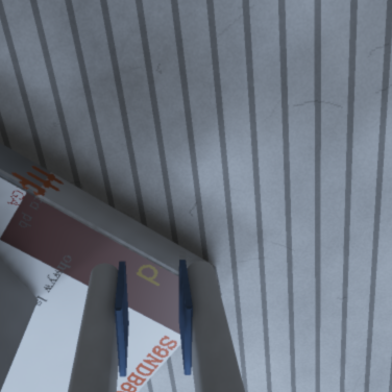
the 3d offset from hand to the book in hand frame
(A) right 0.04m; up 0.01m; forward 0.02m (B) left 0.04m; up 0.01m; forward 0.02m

B

